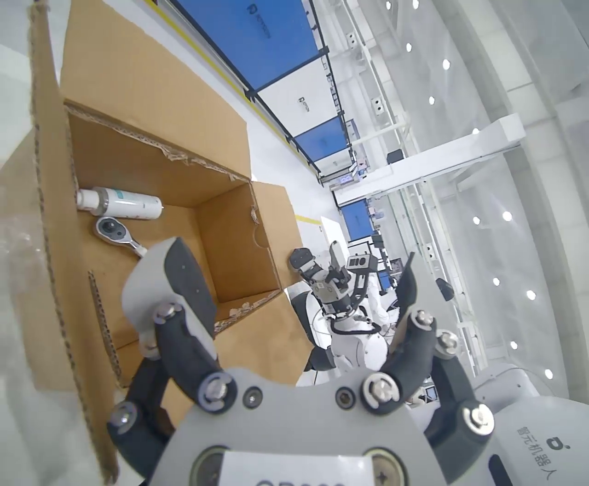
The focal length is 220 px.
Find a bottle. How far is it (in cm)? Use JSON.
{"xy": [120, 203], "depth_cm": 29.7}
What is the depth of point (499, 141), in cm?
388.1
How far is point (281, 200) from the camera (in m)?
0.533
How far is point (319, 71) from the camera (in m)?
2.754
